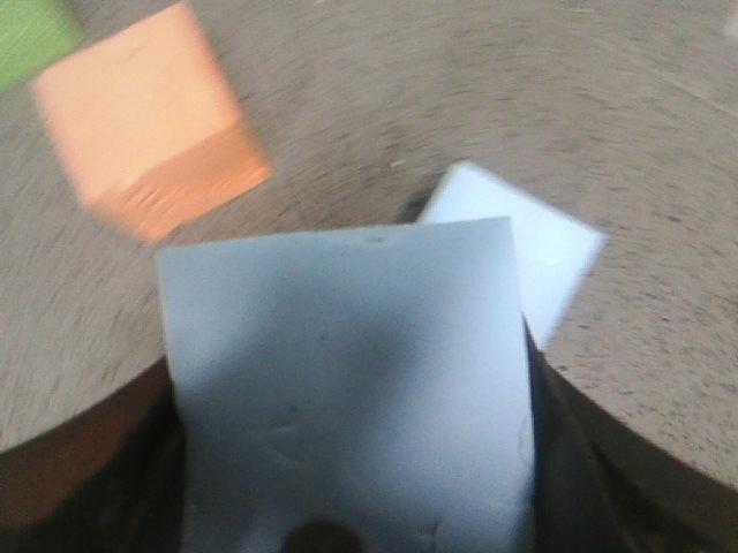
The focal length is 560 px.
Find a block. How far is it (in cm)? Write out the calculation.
Location: (157, 146)
Edges: (103, 40), (192, 219)
Size in pixels = √((192 − 103)² + (219 − 40)²) = 200 px
Actual size ≈ 8.2 cm
Distance = focal length × actual size ÷ size in pixels = 560 × 8.2 ÷ 200 = 23.0 cm
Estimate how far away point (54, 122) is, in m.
0.219
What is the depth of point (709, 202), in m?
0.263
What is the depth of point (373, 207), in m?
0.270
